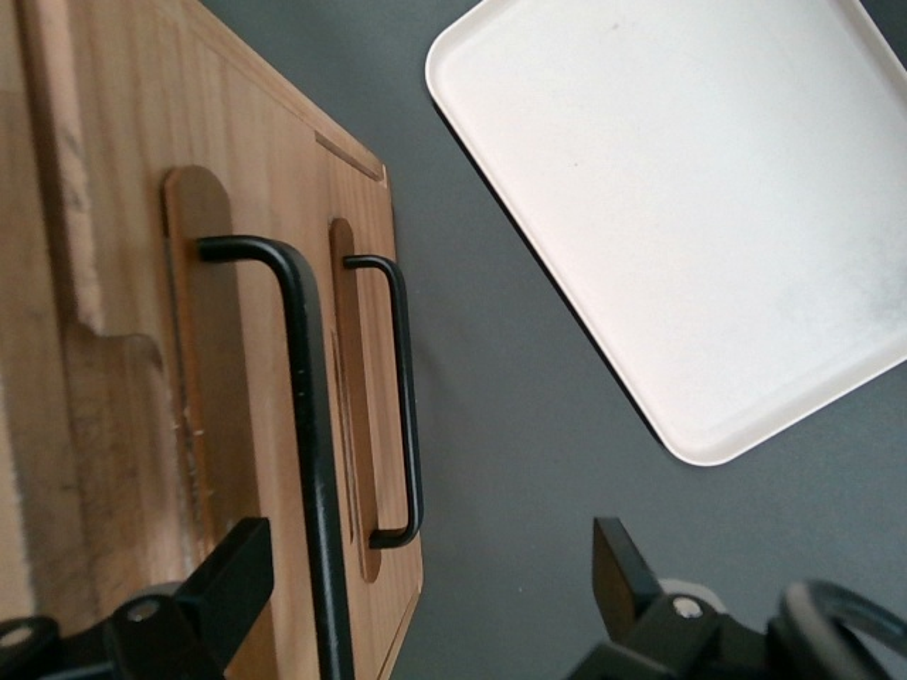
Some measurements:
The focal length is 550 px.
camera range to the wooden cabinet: 15 cm
